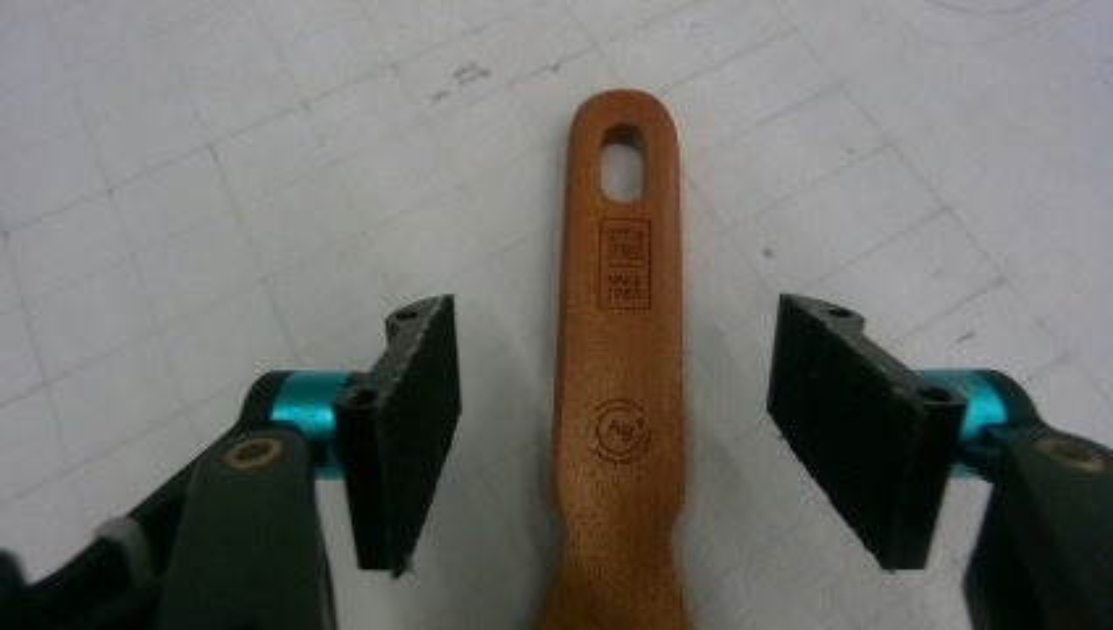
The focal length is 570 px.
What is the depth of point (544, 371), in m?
0.119
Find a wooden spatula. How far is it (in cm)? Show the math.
Position in the image: (623, 326)
Edge pixels: (557, 359), (683, 359)
Span in the image = 683 - 557 = 126 px
Real span ≈ 2.4 cm
Depth = focal length · real span / span in the image = 570 · 2.4 / 126 = 10.9 cm
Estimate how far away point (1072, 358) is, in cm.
12.0
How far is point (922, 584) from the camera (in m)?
0.107
